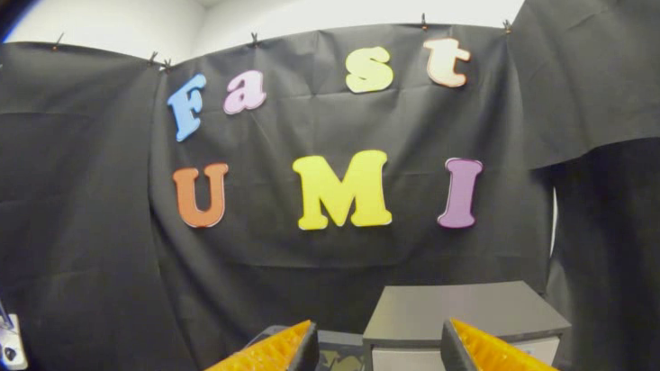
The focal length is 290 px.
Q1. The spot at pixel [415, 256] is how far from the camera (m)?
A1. 1.034 metres.

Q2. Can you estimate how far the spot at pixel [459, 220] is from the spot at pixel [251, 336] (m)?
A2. 1.122 metres.

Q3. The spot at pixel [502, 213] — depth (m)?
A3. 0.952 metres.

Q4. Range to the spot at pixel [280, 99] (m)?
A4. 1.159 metres.

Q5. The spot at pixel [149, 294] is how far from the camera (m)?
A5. 1.120 metres.

